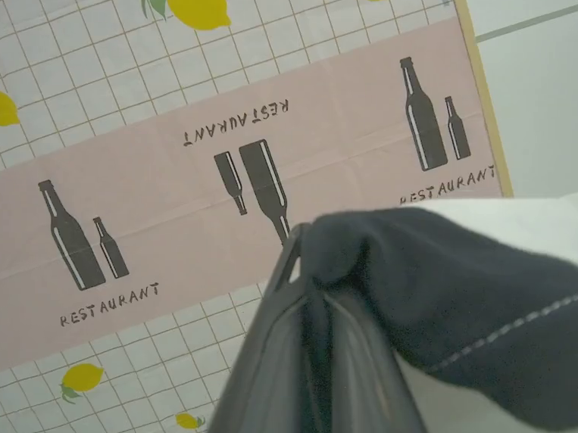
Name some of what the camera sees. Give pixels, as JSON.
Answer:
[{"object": "black sleeve", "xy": [501, 313]}]

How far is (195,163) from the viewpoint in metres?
0.592

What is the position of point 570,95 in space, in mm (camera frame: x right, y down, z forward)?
(595, -257, 740)

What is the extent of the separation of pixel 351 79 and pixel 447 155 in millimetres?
199

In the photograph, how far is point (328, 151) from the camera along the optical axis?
593mm

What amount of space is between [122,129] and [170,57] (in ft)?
0.437

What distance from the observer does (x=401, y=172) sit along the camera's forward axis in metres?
0.597

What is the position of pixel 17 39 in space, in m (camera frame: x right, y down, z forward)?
(-0.412, -0.269, 0.555)

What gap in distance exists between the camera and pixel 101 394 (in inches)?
25.81

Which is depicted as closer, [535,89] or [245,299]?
[245,299]

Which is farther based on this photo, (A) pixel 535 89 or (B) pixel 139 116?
(A) pixel 535 89

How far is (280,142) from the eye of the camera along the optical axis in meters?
0.590

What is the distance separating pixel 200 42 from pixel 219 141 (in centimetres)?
15.2

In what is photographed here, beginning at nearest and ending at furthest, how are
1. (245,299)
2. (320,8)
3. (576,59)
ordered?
(320,8)
(245,299)
(576,59)

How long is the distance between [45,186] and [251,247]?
341 mm

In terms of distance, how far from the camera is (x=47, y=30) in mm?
554

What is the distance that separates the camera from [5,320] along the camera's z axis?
2.057ft

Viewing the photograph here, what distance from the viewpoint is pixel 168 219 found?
1.986 ft
